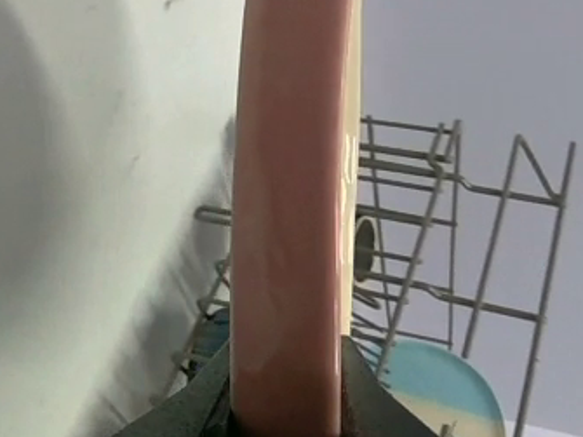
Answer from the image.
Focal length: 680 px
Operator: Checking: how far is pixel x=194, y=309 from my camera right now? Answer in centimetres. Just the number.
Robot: 50.8
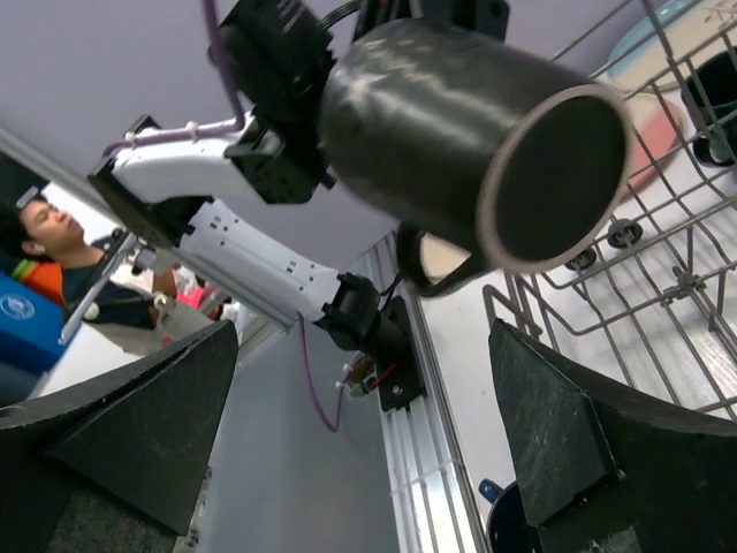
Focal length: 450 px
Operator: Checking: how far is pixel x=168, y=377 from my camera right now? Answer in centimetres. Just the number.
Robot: 10.2
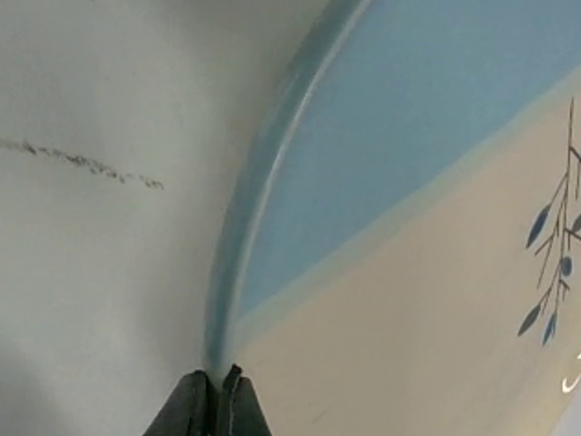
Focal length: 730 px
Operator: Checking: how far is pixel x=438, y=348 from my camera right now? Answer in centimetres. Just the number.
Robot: 25.2
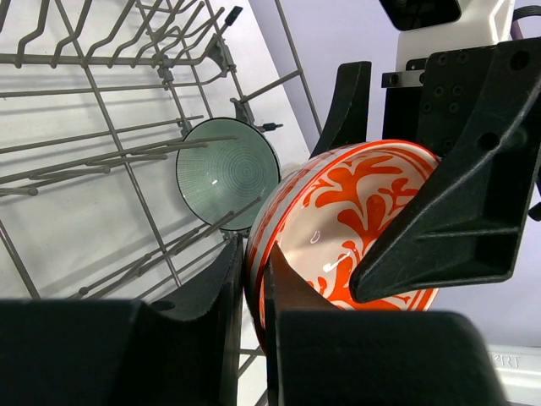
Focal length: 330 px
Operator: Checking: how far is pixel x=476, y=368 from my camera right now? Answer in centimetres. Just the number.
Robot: 3.0
